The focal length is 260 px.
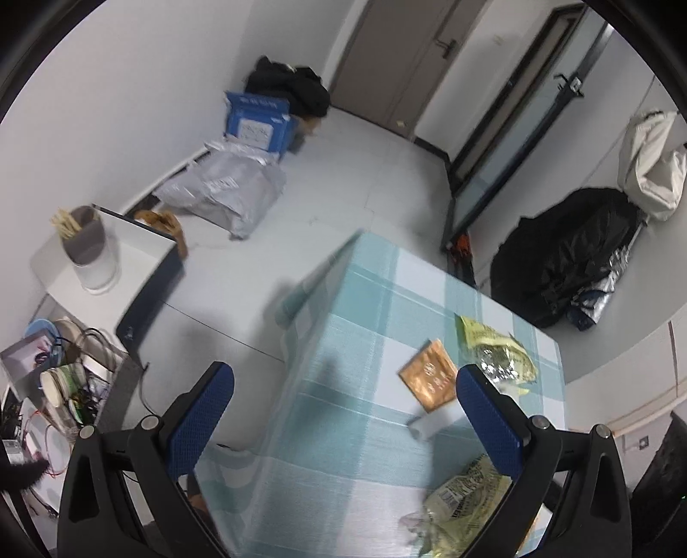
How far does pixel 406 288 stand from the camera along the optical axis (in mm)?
306

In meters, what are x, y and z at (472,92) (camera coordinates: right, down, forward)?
(1.053, -1.623, 1.498)

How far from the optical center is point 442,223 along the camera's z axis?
4.320ft

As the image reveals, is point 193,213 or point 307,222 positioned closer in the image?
point 193,213

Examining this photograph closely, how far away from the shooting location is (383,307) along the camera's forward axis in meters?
0.277

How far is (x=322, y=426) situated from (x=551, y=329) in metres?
0.665

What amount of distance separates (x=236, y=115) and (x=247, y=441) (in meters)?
1.159

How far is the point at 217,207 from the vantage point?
695mm

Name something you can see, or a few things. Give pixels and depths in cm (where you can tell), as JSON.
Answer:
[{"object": "teal checked table", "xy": [365, 429], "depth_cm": 19.9}, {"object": "white foam strip", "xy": [434, 423], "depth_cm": 21.9}, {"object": "grey parcel bag", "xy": [228, 189], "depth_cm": 71.1}, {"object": "orange sachet", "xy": [430, 380], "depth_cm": 24.2}, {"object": "cluttered shelf", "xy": [56, 378]}, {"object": "blue box", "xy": [258, 122], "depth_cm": 90.1}]

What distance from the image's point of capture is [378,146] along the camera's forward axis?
64.68 inches

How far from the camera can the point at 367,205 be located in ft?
3.761

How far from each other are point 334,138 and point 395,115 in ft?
2.761

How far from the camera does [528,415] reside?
269 millimetres

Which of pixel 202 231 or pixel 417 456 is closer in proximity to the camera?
pixel 417 456

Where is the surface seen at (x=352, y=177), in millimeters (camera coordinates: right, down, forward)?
(48, -585, 1252)

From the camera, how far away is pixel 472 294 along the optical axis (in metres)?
0.349

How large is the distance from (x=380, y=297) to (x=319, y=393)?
12.5cm

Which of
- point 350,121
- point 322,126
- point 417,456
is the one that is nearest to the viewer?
point 417,456
